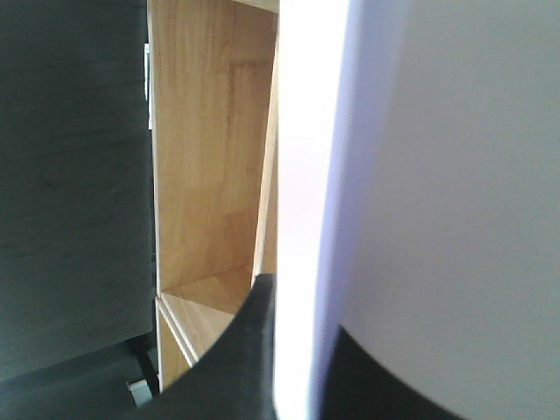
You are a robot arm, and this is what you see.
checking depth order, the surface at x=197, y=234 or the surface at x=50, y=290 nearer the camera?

The surface at x=197, y=234

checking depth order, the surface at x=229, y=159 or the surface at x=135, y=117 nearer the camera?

The surface at x=229, y=159

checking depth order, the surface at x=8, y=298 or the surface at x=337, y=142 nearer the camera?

The surface at x=337, y=142

